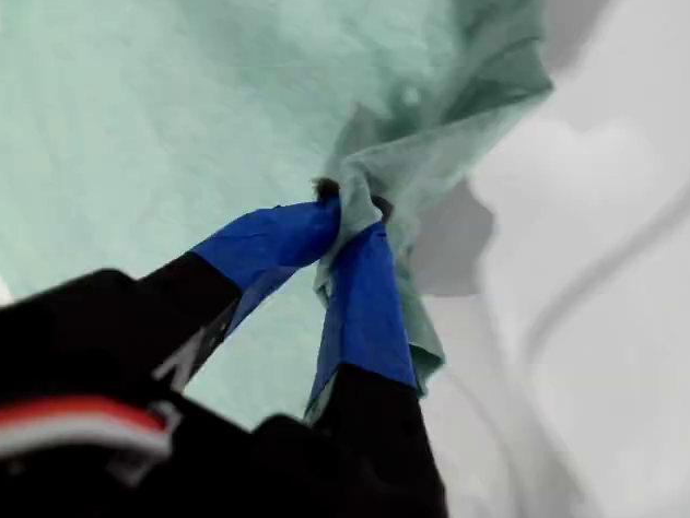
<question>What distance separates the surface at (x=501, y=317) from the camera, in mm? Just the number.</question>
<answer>225</answer>
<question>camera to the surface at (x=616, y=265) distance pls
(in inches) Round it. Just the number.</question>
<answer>8</answer>
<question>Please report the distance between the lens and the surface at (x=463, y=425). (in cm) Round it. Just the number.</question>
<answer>25</answer>
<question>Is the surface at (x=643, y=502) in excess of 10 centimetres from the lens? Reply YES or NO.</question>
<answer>YES</answer>
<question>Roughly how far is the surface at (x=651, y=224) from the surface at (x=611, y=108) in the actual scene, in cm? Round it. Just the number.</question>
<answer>4</answer>
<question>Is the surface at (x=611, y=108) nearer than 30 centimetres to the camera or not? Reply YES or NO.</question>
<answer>YES</answer>
